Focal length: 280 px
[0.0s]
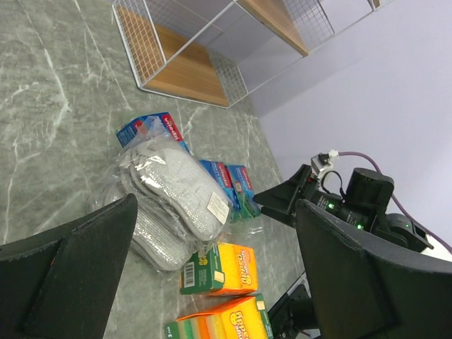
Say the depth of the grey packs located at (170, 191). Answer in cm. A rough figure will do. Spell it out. thirty-four centimetres
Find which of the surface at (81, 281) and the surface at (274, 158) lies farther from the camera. the surface at (274, 158)
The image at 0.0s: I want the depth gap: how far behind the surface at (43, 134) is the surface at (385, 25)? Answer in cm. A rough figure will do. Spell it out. thirty-eight centimetres
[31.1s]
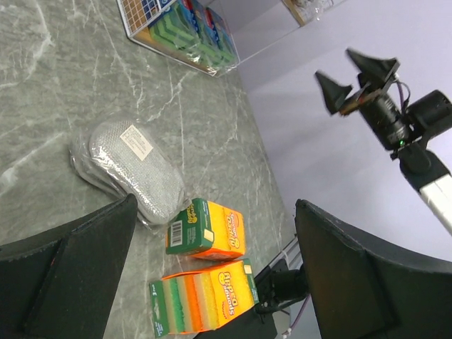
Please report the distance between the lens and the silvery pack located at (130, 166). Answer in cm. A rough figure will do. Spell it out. thirty-three centimetres
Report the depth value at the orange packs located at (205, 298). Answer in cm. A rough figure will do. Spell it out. thirty-six centimetres
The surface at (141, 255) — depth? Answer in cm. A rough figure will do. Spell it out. thirty-seven centimetres
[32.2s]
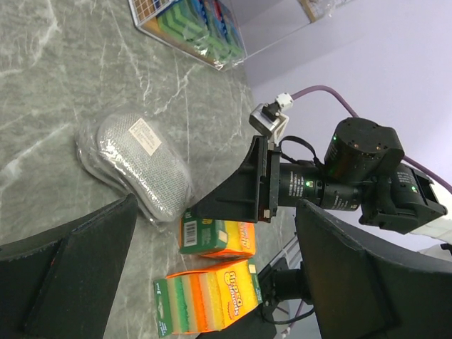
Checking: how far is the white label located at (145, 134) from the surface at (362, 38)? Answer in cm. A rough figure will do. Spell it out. seventy-one centimetres
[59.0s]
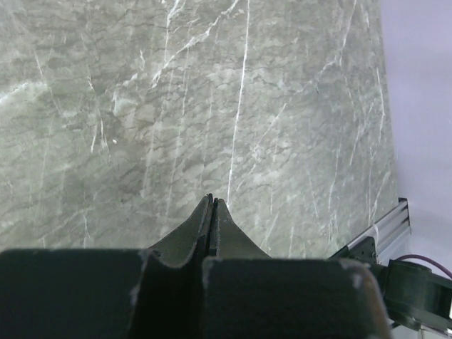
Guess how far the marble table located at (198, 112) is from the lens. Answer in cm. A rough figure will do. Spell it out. thirty-one centimetres
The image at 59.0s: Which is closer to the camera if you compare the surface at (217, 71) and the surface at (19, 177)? the surface at (19, 177)
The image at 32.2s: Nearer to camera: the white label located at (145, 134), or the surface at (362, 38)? the white label located at (145, 134)
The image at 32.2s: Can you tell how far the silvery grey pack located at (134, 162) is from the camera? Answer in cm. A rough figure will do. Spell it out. thirty-one centimetres
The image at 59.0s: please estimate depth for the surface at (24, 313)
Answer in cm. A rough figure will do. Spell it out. three centimetres
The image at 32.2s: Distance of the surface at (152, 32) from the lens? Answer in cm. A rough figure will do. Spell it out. fifty centimetres
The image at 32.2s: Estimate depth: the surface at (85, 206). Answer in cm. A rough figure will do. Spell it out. thirty-one centimetres
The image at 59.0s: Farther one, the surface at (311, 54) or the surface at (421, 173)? the surface at (421, 173)
